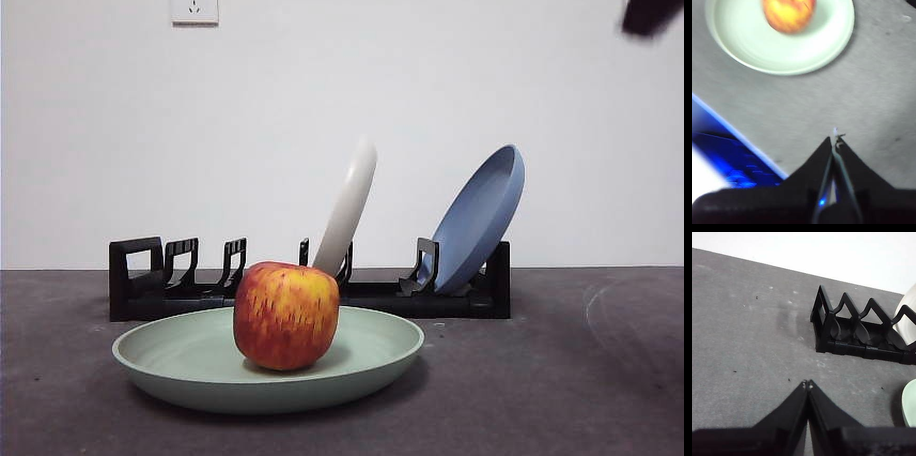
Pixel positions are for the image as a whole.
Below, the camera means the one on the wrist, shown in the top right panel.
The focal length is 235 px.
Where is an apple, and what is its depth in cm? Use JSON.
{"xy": [788, 2], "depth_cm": 28.9}
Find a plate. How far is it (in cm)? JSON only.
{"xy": [820, 41], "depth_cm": 35.4}
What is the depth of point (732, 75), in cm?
32.0
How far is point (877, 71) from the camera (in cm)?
35.3
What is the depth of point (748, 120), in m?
0.306
